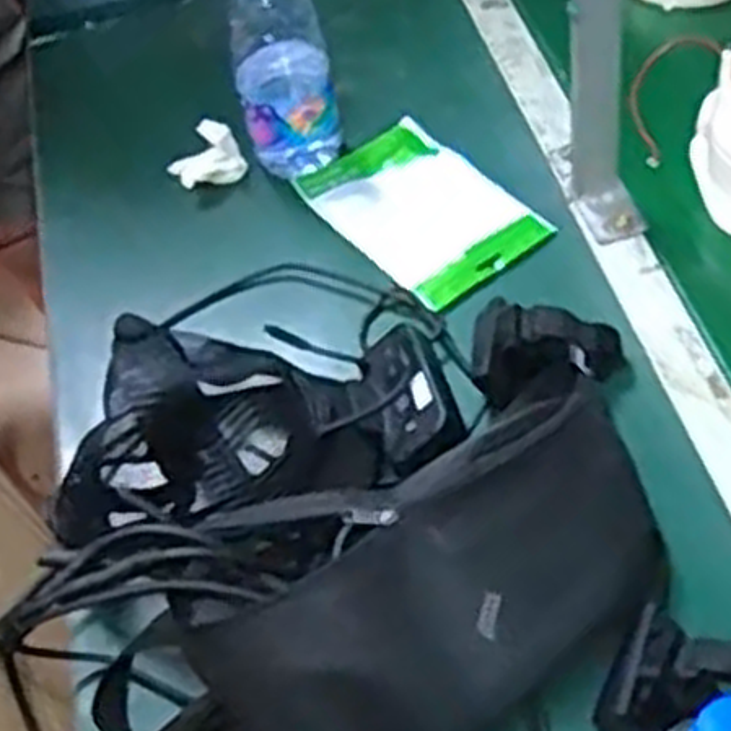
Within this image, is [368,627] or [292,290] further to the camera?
[292,290]

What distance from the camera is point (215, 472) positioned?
76.1cm

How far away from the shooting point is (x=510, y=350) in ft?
2.431

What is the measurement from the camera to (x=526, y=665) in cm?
61.3

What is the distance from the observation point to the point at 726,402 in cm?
74.5

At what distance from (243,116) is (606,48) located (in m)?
0.286

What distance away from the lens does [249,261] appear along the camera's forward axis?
3.060 ft

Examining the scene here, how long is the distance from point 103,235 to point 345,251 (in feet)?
0.636

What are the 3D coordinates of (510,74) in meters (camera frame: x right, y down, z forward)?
(0.120, -0.241, 0.968)

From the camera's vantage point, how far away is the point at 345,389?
762 mm

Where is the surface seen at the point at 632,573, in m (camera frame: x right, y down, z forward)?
(0.145, 0.113, 0.643)

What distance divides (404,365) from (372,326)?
0.259 feet

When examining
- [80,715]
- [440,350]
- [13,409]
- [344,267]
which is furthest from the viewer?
[13,409]

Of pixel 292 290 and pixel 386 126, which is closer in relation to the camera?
pixel 292 290

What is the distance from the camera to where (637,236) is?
0.841m

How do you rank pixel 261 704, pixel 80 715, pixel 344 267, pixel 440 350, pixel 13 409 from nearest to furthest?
pixel 261 704
pixel 80 715
pixel 440 350
pixel 344 267
pixel 13 409

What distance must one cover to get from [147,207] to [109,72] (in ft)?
0.586

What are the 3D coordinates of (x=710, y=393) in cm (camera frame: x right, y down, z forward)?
(22.1, 1.8, 74.8)

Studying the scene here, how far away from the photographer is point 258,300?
2.803 feet

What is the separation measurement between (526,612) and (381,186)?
406 millimetres

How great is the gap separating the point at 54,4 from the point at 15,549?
0.603m

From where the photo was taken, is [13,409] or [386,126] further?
[13,409]

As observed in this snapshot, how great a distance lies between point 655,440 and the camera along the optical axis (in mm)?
737
